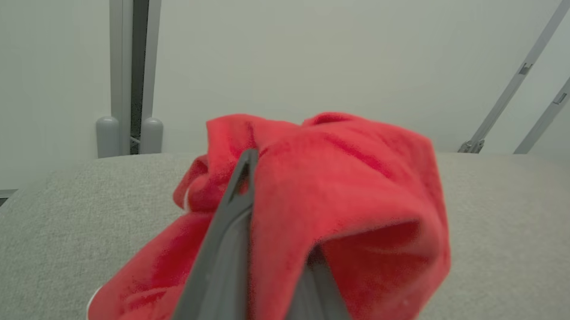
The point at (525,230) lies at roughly 34.8 cm from the camera.
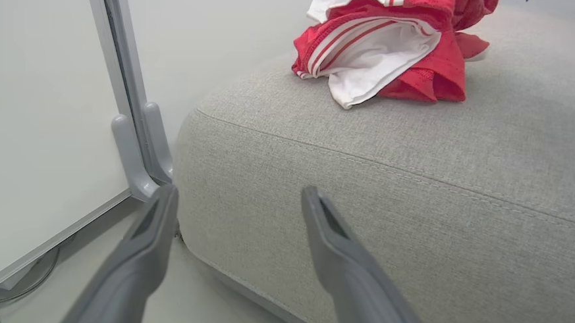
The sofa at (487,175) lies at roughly 25.7 cm from the camera.
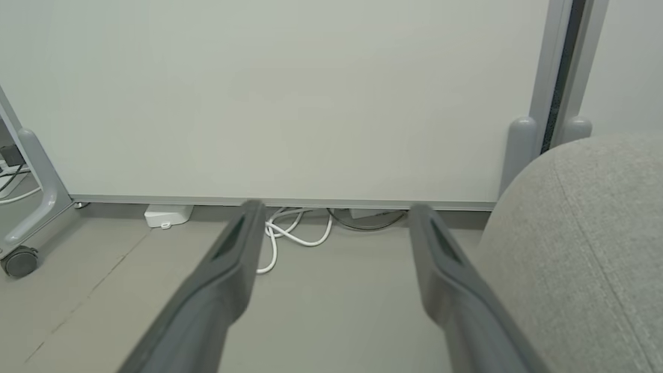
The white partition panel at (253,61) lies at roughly 59.2 cm from the camera.
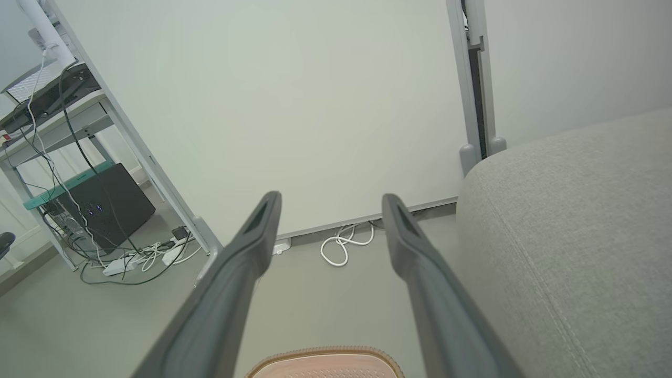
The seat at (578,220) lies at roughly 24.9 cm from the camera.
